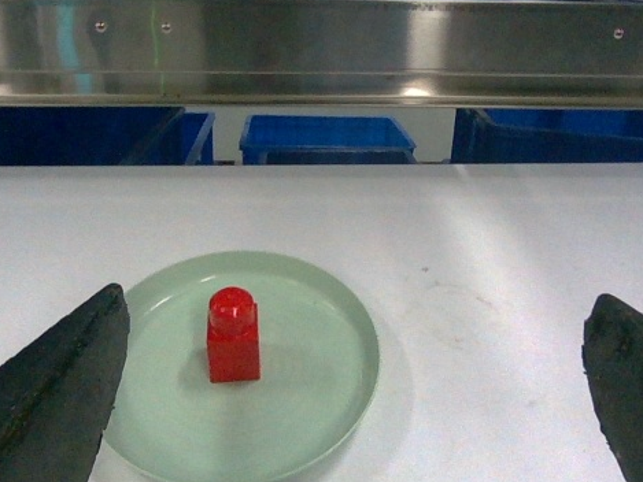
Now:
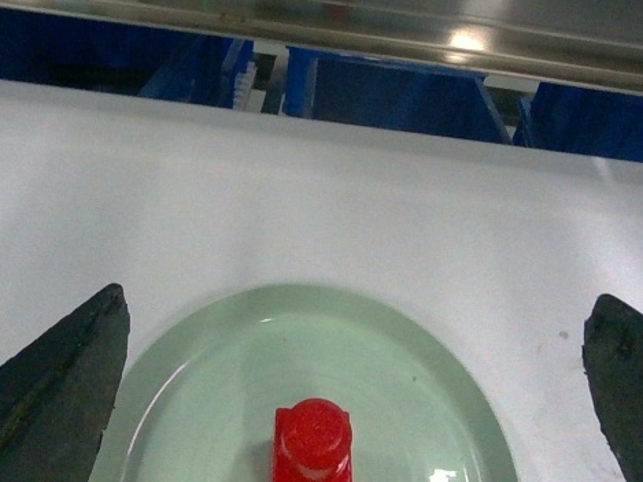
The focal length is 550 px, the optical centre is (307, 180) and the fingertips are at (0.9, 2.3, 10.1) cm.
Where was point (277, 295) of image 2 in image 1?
[215, 261]
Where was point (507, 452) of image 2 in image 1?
[374, 332]
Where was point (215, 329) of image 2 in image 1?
[170, 286]
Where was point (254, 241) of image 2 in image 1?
[203, 239]
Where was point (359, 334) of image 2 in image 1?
[274, 280]
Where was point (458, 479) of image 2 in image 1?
[342, 353]
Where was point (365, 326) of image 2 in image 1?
[278, 274]
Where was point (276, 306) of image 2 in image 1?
[215, 269]
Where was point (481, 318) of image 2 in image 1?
[366, 264]
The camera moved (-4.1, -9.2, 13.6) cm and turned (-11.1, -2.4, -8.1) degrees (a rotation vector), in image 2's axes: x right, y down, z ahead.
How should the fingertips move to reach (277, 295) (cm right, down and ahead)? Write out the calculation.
In image 1: (215, 261)
Lens distortion: small
Without the rotation = (215, 261) rotated by (11.1, 2.4, 8.1) degrees = (236, 142)
Parallax in y = 142 − 295 = -153 px
Pixels from centre = 142 − 180 = -38 px
Depth = (focal length × move down − pixels from centre × move ahead) ÷ parallax = (550 × (-9.2) − (-38) × 13.6) ÷ (-153) = (-5060 − (-516.8)) ÷ (-153) = -4543.2 ÷ (-153) = 29.7 cm
Right of the camera = (x − centre x) × depth ÷ focal length = (277 − 307) × 29.7 ÷ 550 = -1.6 cm
Down from the camera = (y − centre y) × depth ÷ focal length = (295 − 180) × 29.7 ÷ 550 = 6.2 cm
Offset = (right, down, depth) − fingertips = (-1.6, 6.2, 29.7) − (0.9, 2.3, 10.1) = (-2.5, 3.9, 19.6) cm
Between the fingers? no
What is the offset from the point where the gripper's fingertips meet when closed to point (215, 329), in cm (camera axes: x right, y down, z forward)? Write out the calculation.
In image 1: (170, 286)
Lens distortion: small
Without the rotation = (170, 286) rotated by (11.1, 2.4, 8.1) degrees = (190, 160)
Parallax in y = 160 − 329 = -169 px
Pixels from centre = 160 − 180 = -20 px
Depth = (focal length × move down − pixels from centre × move ahead) ÷ parallax = (550 × (-9.2) − (-20) × 13.6) ÷ (-169) = (-5060 − (-272)) ÷ (-169) = -4788 ÷ (-169) = 28.3 cm
Right of the camera = (x − centre x) × depth ÷ focal length = (215 − 307) × 28.3 ÷ 550 = -4.7 cm
Down from the camera = (y − centre y) × depth ÷ focal length = (329 − 180) × 28.3 ÷ 550 = 7.7 cm
Offset = (right, down, depth) − fingertips = (-4.7, 7.7, 28.3) − (0.9, 2.3, 10.1) = (-5.6, 5.4, 18.2) cm
Between the fingers? no
